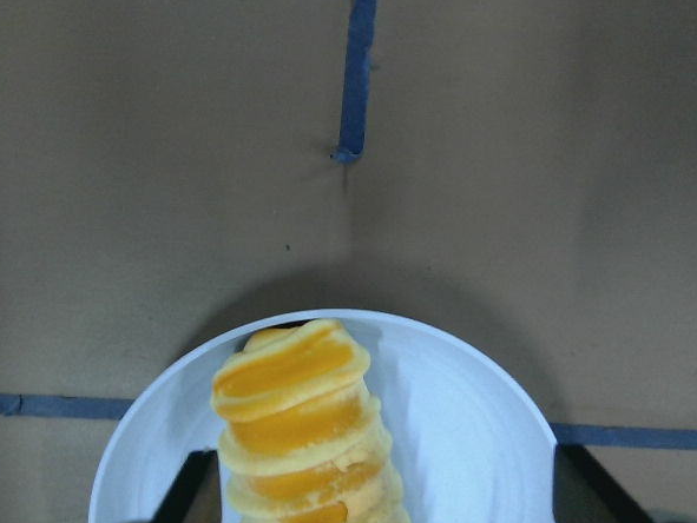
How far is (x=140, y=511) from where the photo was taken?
0.777ft

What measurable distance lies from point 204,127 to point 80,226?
6.6 centimetres

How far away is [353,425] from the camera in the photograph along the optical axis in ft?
0.664

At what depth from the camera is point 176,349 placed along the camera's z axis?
236 mm

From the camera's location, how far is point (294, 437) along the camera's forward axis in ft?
0.636

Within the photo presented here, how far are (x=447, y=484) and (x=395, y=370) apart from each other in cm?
6.1

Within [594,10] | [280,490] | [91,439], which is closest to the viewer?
[280,490]

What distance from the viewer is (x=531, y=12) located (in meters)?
0.216

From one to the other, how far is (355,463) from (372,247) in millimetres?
85

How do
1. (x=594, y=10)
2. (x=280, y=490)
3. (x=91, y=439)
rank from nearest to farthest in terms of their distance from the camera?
(x=280, y=490), (x=594, y=10), (x=91, y=439)

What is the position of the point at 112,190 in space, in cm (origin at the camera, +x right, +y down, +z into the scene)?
(-9.6, -2.9, 22.2)

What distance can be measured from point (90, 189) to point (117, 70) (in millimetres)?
49

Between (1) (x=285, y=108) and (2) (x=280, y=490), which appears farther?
(1) (x=285, y=108)

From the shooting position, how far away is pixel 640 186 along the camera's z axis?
0.230 metres

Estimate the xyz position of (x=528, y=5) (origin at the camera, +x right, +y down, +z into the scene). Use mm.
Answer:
(71, -101, 215)

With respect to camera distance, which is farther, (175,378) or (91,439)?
(91,439)

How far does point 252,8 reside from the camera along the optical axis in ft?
0.694

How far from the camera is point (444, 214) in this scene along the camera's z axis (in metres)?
0.229

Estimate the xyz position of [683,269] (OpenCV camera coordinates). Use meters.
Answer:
(0.144, 0.003, 0.237)

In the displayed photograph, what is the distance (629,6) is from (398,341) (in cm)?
16.1

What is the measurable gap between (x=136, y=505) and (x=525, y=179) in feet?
0.708

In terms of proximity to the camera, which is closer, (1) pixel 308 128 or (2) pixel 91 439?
(1) pixel 308 128

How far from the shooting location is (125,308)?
0.231 metres
